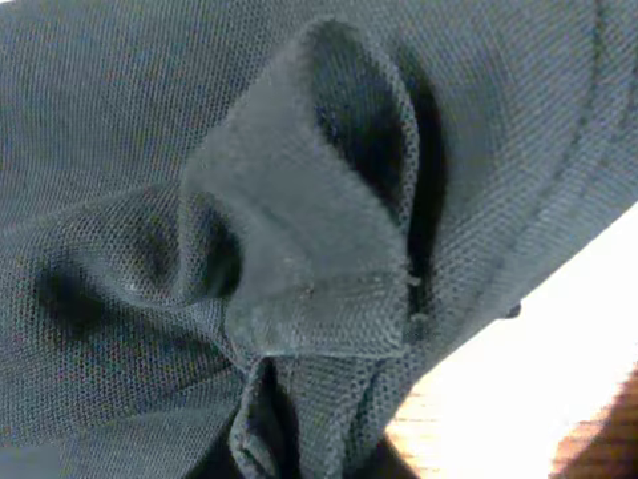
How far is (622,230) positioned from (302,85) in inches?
2.73

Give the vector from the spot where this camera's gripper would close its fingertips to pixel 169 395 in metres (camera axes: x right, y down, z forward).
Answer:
(-0.032, 0.002, 0.004)

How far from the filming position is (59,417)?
0.325ft

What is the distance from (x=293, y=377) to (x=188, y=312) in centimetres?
3.1

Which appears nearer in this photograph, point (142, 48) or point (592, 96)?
point (592, 96)

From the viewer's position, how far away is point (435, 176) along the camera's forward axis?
7.4 cm

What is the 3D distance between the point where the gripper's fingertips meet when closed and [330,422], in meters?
0.025

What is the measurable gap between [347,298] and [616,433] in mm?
70

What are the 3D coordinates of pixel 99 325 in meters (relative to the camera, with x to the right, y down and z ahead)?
(-0.051, 0.020, 0.098)

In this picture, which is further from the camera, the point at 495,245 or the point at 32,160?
the point at 32,160

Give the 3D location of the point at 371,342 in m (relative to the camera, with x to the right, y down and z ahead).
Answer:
(0.008, 0.016, 0.065)

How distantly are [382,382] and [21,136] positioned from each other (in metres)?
0.096

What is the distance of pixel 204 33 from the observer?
0.089 m

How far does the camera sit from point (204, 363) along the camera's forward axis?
98 millimetres

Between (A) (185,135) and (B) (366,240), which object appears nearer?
(B) (366,240)

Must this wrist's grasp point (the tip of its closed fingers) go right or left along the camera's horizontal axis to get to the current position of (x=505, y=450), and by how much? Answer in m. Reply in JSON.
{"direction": "right", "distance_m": 0.044}

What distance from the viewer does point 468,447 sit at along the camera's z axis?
0.097 m

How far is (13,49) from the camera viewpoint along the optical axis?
9.2 centimetres

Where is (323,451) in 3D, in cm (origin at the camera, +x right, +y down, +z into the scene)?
(0.1, 3.5, 7.0)

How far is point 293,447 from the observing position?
77mm

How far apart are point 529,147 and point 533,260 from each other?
0.020m

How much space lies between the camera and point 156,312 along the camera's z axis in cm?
9.7

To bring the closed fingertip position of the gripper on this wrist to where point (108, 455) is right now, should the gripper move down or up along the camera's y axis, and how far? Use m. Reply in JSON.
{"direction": "down", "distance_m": 0.018}

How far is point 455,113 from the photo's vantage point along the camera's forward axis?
0.073 metres

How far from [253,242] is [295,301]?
0.016 metres
